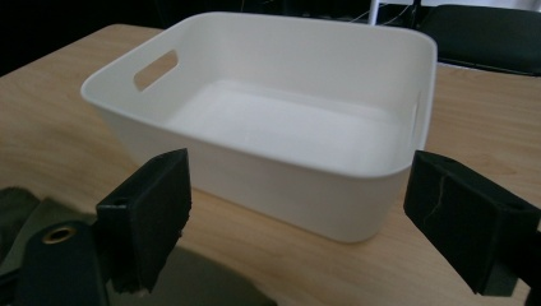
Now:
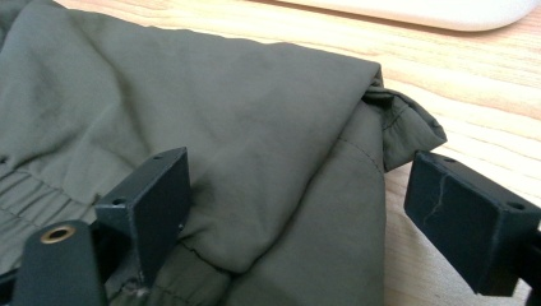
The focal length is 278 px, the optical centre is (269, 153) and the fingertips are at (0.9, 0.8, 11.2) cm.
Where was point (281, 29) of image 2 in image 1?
[218, 224]
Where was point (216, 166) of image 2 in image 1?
out of view
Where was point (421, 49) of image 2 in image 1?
[312, 252]
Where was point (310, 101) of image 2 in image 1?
out of view
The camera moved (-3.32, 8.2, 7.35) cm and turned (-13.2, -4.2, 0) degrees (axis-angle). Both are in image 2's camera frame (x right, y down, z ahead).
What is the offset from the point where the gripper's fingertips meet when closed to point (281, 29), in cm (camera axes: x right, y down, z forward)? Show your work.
Match in image 1: (218, 224)
Lens distortion: small
Without the rotation = (218, 224) rotated by (13.2, 4.2, 0) degrees = (240, 158)
Disparity in y = 158 - 29 = 129 px
Pixels from centre = 158 - 153 = 5 px
Depth = (focal length * move down - pixels from centre * move ahead) / disparity = (278 * 8.2 - 5 * 7.35) / 129 = (2279.6 - 36.75) / 129 = 2242.85 / 129 = 17.4 cm
Right of the camera = (x - centre x) * depth / focal length = (281 - 269) * 17.4 / 278 = 0.8 cm
Down from the camera = (y - centre y) * depth / focal length = (29 - 153) * 17.4 / 278 = -7.8 cm
From the fingertips = (right, down, depth) - fingertips = (0.8, -7.8, 17.4) - (0.9, 0.8, 11.2) = (-0.1, -8.6, 6.2) cm
Would the fingertips close on that exact spot? no
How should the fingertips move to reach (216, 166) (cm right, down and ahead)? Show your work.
Match in image 1: out of view, so can't triangulate
Estimated depth: about 10.1 cm
Right of the camera = (x - centre x) * depth / focal length = (216 - 269) * 10.1 / 278 = -1.9 cm
Down from the camera = (y - centre y) * depth / focal length = (166 - 153) * 10.1 / 278 = 0.5 cm
From the fingertips = (right, down, depth) - fingertips = (-1.9, 0.5, 10.1) - (0.9, 0.8, 11.2) = (-2.8, -0.3, -1.1) cm
Would the fingertips close on that exact spot? maybe
